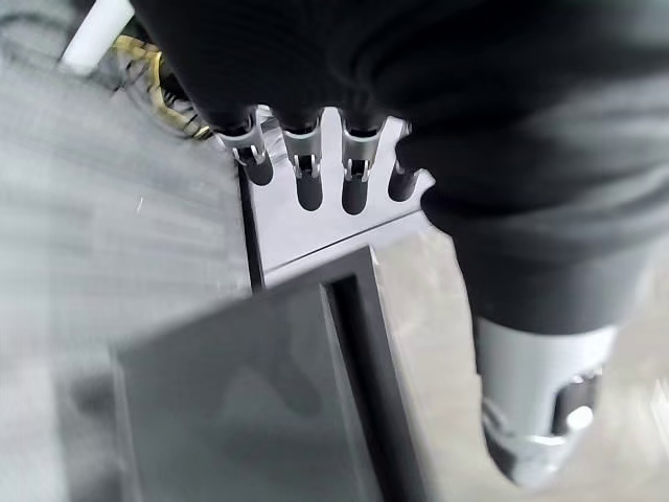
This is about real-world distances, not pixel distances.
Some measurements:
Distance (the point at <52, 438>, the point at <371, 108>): 67.3 cm
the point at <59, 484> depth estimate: 47.8 cm
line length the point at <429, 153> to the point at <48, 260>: 71.0 cm
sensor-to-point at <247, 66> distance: 6.8 cm
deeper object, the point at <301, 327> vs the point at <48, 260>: the point at <48, 260>
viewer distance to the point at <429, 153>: 6.3 cm
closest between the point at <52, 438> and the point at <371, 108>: the point at <371, 108>
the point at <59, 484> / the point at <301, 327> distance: 51.0 cm
